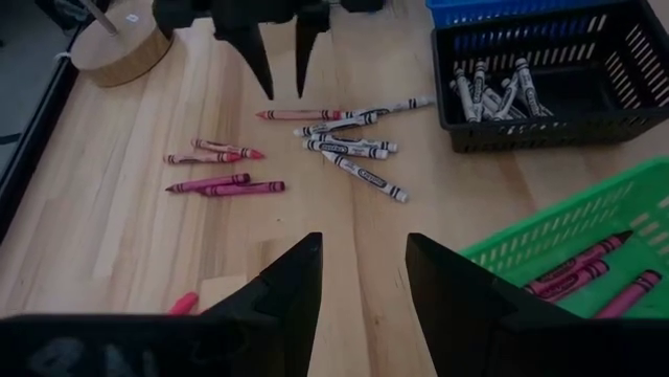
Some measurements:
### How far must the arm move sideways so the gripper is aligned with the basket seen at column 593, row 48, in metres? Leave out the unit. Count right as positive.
0.21

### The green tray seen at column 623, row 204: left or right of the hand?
right

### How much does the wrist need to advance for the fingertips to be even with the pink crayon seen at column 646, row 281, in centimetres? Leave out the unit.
8

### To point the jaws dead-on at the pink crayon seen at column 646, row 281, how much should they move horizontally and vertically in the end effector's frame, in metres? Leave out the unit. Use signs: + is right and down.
0.18, 0.07

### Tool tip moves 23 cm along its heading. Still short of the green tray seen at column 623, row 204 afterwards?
No

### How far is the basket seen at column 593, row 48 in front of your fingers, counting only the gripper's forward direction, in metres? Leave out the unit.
0.21

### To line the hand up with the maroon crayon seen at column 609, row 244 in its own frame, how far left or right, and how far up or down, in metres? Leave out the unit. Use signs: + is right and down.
0.17, 0.05

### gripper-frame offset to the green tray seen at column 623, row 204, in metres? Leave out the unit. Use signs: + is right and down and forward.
0.17, 0.03, 0.10

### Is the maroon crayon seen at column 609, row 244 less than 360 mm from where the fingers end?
Yes

